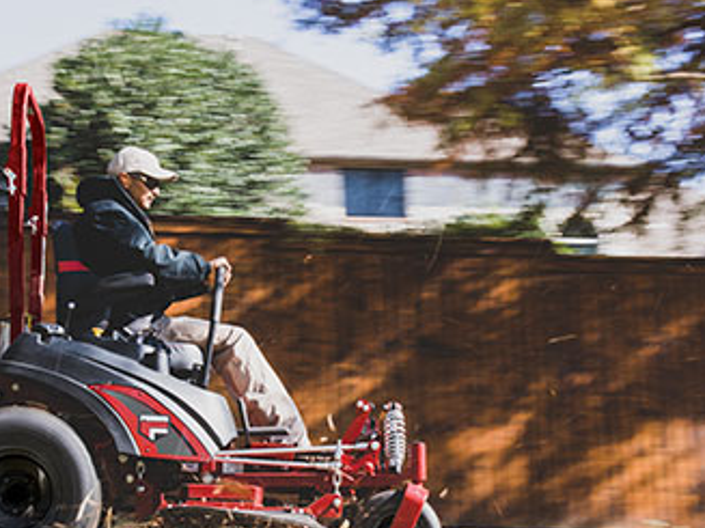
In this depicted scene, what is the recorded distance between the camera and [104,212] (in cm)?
593

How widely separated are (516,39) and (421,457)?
131 inches

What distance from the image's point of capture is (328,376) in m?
9.68

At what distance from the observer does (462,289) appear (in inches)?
392

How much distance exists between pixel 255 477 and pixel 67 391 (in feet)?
3.20

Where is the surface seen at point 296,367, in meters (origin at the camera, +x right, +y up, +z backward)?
(-0.42, -0.78, -9.66)

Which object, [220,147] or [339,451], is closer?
[339,451]

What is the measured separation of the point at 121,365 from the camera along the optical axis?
19.1 ft

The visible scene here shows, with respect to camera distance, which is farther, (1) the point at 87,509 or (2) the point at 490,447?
(2) the point at 490,447

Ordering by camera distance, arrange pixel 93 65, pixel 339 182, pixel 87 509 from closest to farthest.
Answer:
pixel 87 509
pixel 93 65
pixel 339 182

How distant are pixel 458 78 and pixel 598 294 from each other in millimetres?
2222

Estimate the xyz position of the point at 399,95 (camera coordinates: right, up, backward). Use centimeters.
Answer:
(34, 122, -938)

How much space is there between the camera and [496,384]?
9.92m

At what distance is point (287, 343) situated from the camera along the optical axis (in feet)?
31.7

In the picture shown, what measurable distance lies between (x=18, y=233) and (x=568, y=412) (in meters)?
5.28

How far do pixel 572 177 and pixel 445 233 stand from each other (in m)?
1.15

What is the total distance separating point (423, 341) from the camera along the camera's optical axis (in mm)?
9856

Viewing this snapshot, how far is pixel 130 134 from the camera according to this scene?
12.9 meters

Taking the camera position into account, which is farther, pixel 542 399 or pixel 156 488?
pixel 542 399

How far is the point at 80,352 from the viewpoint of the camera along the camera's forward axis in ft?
19.1

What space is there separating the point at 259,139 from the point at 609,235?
485 cm

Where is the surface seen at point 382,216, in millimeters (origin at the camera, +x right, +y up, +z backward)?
(563, 890, -24341)

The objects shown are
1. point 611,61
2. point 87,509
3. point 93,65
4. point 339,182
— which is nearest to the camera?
point 87,509
